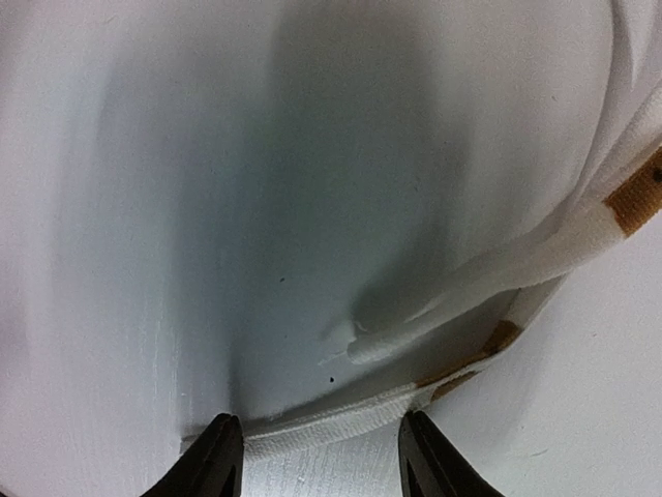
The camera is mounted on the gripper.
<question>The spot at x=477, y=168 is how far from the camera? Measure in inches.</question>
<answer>3.3 inches.</answer>
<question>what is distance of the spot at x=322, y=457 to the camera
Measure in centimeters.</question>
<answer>9.9 centimeters.</answer>
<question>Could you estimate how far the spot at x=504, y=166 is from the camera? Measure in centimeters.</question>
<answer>8.3 centimeters.</answer>
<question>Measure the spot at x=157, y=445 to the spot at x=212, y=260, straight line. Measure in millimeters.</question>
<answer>73 millimeters.</answer>
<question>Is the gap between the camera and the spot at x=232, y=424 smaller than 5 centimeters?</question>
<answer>Nope.</answer>
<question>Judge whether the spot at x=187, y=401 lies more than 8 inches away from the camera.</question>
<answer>Nope.</answer>
